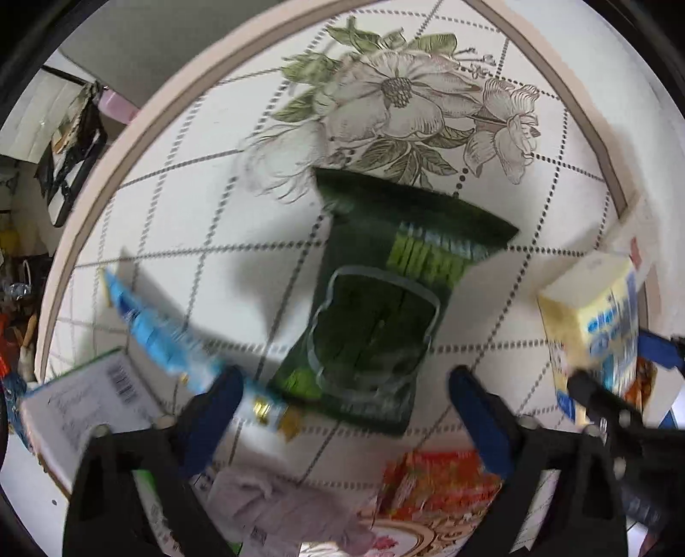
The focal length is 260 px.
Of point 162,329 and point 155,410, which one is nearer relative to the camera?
point 162,329

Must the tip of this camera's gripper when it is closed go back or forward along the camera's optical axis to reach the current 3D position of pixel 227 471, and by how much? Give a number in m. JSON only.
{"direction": "forward", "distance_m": 0.019}

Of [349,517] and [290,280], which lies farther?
[349,517]

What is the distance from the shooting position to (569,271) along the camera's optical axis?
0.106 meters

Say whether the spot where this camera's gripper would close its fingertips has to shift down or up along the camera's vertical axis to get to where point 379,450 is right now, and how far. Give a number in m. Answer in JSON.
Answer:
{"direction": "down", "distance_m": 0.058}

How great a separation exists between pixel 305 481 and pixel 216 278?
0.470ft

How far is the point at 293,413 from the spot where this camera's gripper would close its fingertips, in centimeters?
4.2

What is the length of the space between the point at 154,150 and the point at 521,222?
21.5 cm

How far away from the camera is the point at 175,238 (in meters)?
0.123

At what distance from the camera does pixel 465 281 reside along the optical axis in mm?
113

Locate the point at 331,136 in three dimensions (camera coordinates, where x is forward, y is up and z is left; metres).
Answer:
(0.107, 0.073, 0.006)

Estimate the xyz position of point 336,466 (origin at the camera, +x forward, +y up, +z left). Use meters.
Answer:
(0.139, -0.110, 0.005)

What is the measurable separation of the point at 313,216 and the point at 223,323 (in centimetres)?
7.2

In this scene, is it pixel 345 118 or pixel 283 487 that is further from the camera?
pixel 283 487

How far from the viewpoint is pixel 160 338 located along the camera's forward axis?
12.4 cm

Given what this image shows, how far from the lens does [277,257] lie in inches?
4.69

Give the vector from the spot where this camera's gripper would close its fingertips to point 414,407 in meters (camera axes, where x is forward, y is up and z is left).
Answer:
(-0.004, -0.027, -0.038)

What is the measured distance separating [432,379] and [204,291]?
12.7 centimetres

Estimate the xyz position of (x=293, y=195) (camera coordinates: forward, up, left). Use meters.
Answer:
(0.114, 0.044, 0.024)

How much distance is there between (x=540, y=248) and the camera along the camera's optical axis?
0.106 m

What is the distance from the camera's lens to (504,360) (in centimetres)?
11.8

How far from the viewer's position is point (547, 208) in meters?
0.102

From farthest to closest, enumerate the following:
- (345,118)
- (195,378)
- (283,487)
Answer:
(283,487), (195,378), (345,118)

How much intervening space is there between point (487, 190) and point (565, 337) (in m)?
0.098

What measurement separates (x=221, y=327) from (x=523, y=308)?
158mm

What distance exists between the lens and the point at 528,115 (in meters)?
0.093

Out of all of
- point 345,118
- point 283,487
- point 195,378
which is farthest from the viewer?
point 283,487
